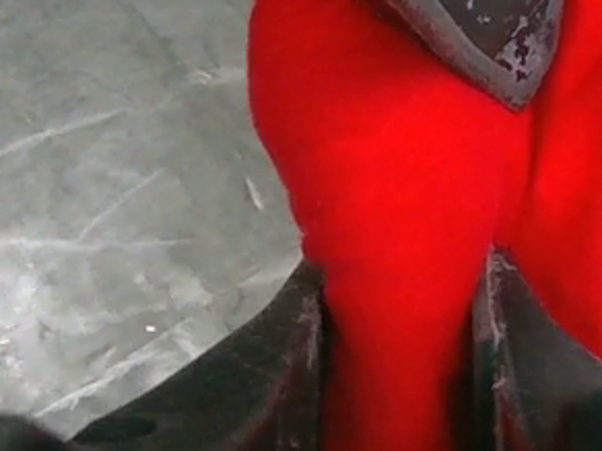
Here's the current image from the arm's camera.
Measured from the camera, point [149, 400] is 8.9 centimetres away.
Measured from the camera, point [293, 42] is 11.8 centimetres away.
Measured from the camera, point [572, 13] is 14.4 centimetres away.
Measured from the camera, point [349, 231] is 11.6 centimetres away.
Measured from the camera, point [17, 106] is 16.2 centimetres away.
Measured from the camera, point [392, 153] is 11.6 centimetres away.
